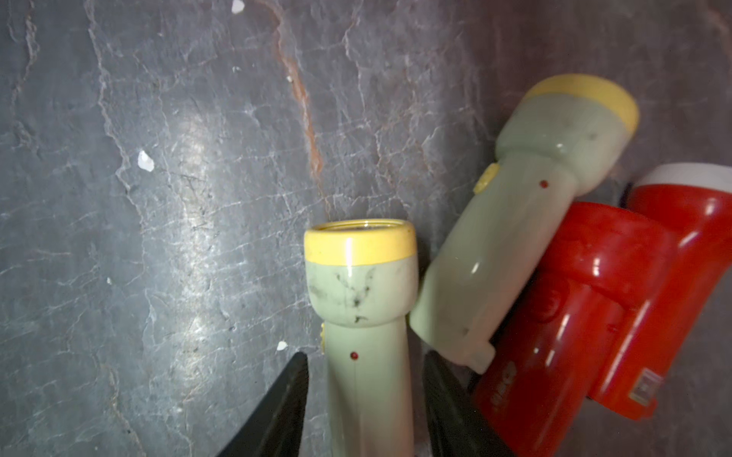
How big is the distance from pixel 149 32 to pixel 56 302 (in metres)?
0.119

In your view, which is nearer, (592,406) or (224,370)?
(224,370)

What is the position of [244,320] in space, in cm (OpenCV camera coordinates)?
(-5.6, 4.4, 12.4)

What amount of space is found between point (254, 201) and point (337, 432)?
9.9 centimetres

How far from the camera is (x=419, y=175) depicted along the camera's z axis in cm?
13.4

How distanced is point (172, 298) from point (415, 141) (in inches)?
5.41

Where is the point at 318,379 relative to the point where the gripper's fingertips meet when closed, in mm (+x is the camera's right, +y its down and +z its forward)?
(-22, 23, 35)

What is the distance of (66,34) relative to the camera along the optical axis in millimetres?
111

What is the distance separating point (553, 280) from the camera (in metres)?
0.118

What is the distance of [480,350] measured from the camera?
10.4 centimetres

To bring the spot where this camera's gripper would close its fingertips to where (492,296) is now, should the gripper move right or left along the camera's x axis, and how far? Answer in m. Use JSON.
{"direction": "right", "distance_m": 0.052}

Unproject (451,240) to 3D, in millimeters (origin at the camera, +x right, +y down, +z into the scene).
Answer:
(41, 7, 116)

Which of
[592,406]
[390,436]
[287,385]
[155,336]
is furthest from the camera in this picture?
[592,406]

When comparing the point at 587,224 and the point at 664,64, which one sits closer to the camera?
the point at 587,224

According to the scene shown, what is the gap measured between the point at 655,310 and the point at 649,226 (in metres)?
0.046

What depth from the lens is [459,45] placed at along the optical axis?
0.135 metres

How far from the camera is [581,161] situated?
10.0 cm

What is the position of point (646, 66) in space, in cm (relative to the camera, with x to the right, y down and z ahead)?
(16.9, -8.7, 15.2)

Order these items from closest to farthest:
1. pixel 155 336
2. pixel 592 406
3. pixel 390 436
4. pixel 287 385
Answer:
pixel 287 385
pixel 390 436
pixel 155 336
pixel 592 406

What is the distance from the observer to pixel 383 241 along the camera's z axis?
0.087 metres

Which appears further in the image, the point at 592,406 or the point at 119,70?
the point at 592,406

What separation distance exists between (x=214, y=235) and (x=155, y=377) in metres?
0.067

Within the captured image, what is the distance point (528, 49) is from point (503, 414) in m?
0.173

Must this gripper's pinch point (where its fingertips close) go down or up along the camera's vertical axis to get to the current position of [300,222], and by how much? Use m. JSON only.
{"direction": "up", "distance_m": 0.051}

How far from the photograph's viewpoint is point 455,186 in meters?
0.137

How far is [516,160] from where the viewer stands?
110 mm

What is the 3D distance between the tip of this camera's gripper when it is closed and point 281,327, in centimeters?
5.1
